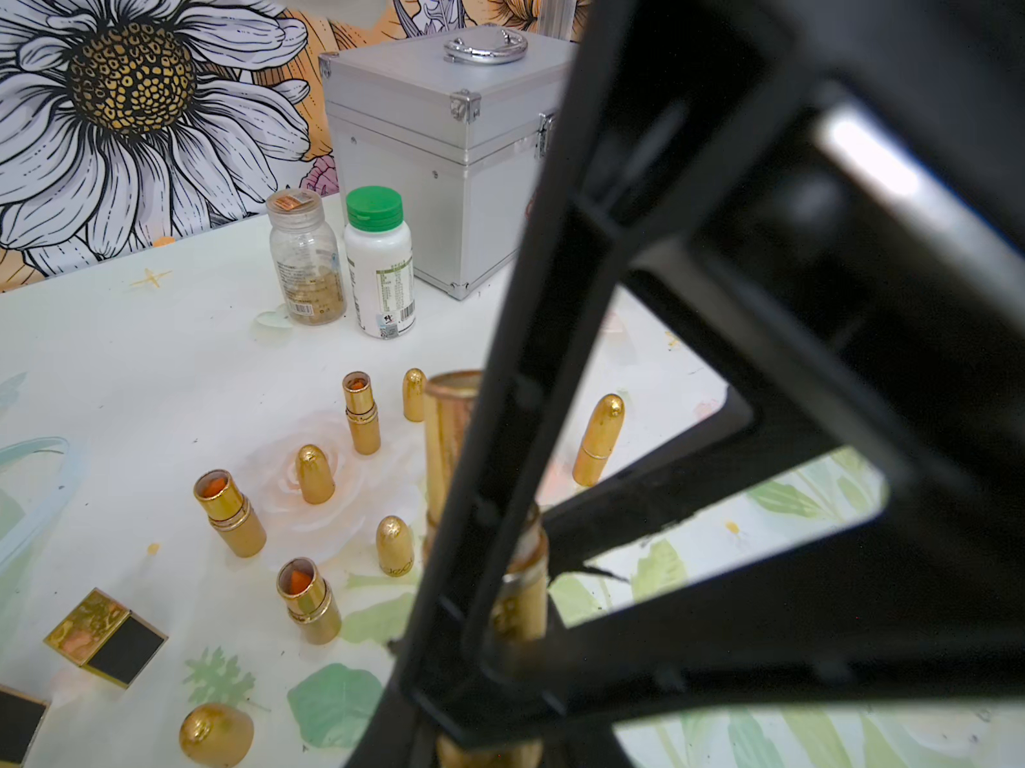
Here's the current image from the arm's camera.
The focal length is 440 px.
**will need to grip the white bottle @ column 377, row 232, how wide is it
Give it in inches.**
The estimated width of the white bottle @ column 377, row 232 is 1.9 in.

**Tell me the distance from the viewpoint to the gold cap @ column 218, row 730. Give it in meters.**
The camera sees the gold cap @ column 218, row 730 at a depth of 0.174 m.

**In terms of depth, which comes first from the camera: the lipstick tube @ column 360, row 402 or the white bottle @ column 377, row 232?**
Comparing how far the lipstick tube @ column 360, row 402 and the white bottle @ column 377, row 232 are from the camera, the nearer is the lipstick tube.

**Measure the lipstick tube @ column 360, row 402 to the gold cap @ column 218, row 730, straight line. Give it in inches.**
The real-world distance between the lipstick tube @ column 360, row 402 and the gold cap @ column 218, row 730 is approximately 6.0 in.

